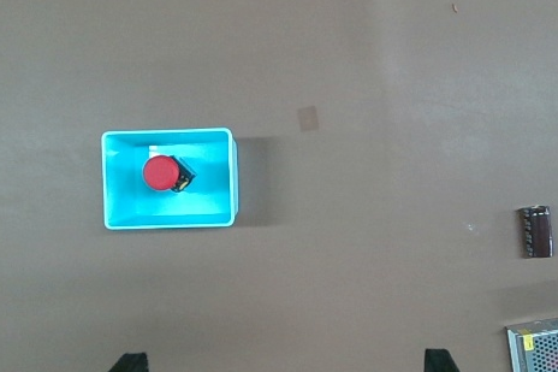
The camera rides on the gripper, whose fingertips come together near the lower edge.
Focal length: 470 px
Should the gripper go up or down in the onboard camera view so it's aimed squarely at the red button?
Up
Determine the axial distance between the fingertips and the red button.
Roughly 33.9 cm
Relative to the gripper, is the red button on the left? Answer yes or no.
Yes
